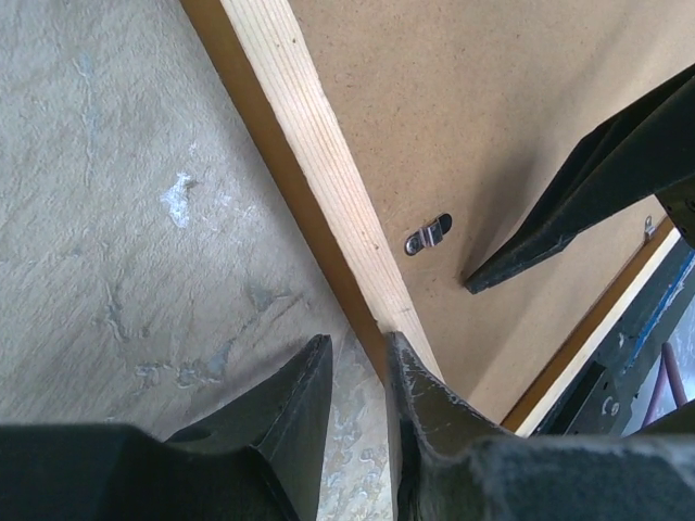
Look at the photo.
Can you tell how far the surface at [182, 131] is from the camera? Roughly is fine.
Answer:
12 centimetres
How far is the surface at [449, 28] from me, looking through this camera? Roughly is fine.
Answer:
14 centimetres
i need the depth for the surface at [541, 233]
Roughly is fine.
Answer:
14 centimetres
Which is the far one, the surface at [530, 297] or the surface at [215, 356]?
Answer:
The surface at [530, 297]
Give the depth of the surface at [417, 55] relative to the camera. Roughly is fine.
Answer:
14 centimetres
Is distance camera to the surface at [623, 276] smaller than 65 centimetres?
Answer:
Yes
